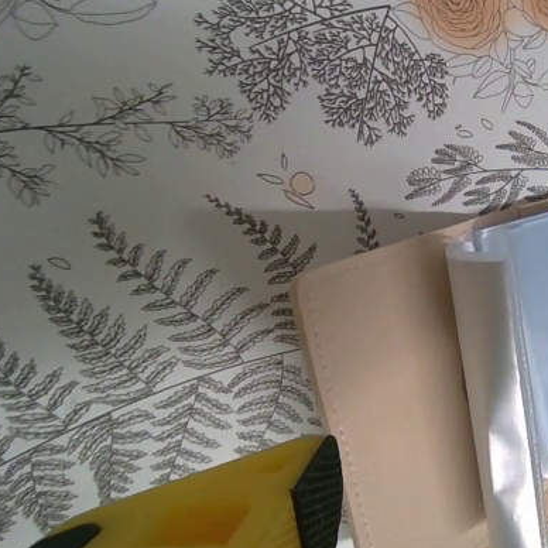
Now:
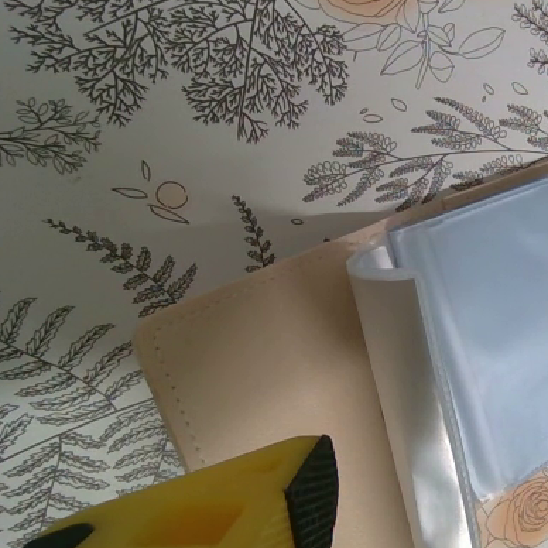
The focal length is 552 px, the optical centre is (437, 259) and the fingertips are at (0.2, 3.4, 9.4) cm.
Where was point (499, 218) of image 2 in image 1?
out of view
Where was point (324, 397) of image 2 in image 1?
[420, 363]
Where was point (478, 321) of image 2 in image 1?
[546, 315]
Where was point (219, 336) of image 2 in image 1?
[343, 300]
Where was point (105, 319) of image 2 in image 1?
[241, 283]
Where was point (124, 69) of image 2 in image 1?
[276, 78]
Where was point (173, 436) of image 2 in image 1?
[314, 378]
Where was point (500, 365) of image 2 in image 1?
out of view
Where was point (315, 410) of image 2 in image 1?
[413, 373]
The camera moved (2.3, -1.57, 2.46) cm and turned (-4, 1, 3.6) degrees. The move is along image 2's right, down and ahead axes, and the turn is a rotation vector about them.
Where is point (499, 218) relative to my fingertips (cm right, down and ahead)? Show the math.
Same point in image 1: out of view, so can't triangulate
Depth ~ 17.8 cm
Right of the camera = (x - centre x) * depth / focal length = (499 - 437) * 17.8 / 552 = 2.0 cm
Down from the camera = (y - centre y) * depth / focal length = (218 - 259) * 17.8 / 552 = -1.3 cm
Offset = (right, down, depth) - fingertips = (2.0, -1.3, 17.8) - (0.2, 3.4, 9.4) = (1.8, -4.7, 8.4) cm
Between the fingers? no
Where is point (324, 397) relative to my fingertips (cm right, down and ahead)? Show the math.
Same point in image 1: (420, 363)
Lens distortion: small
Corrected for the turn = (420, 363) rotated by (4, -1, -3.6) degrees = (416, 325)
Shift in x = 416 - 324 = 92 px
Pixels from centre = 416 - 437 = -21 px
Depth = (focal length * move right - pixels from centre * move ahead) / shift = (552 * 2.3 - (-21) * 2.46) / 92 = (1269.6 - (-51.66)) / 92 = 1321.26 / 92 = 14.4 cm
Right of the camera = (x - centre x) * depth / focal length = (324 - 437) * 14.4 / 552 = -2.9 cm
Down from the camera = (y - centre y) * depth / focal length = (397 - 259) * 14.4 / 552 = 3.6 cm
Offset = (right, down, depth) - fingertips = (-2.9, 3.6, 14.4) - (0.2, 3.4, 9.4) = (-3.1, 0.2, 5.0) cm
Between the fingers? no
